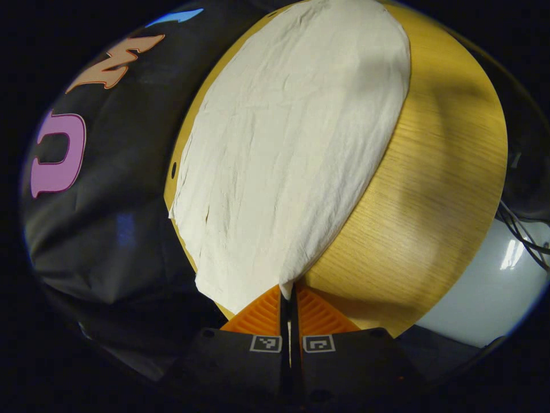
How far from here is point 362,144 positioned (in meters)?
0.097

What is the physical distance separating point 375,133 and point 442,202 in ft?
0.199

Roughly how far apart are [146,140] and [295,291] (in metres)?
0.668

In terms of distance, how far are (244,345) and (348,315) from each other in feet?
0.270

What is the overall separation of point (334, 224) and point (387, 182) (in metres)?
0.045

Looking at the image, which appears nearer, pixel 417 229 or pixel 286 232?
pixel 417 229

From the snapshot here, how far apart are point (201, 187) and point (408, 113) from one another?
295 millimetres

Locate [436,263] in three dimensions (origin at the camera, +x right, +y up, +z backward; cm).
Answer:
(8.6, -3.5, -6.6)

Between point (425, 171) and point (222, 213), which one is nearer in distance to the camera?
point (425, 171)

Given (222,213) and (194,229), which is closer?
(222,213)

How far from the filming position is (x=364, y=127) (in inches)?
3.75

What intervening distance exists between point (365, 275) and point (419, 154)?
0.292ft

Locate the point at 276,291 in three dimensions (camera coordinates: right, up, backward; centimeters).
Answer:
(0.0, -7.0, -12.1)

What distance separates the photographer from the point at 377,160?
9.4 centimetres

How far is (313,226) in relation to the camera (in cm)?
12.2

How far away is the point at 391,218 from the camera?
0.290ft

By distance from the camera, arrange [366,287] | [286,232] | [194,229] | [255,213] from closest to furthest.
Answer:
[366,287]
[286,232]
[255,213]
[194,229]

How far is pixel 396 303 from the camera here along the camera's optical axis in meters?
0.079

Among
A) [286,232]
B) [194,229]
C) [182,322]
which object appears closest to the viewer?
[286,232]

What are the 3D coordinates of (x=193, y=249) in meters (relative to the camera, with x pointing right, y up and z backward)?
(-0.149, -0.087, -0.304)

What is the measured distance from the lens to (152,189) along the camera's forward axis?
22.78 inches

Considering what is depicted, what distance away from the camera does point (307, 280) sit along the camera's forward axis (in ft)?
0.422

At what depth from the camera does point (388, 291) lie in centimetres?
8.4
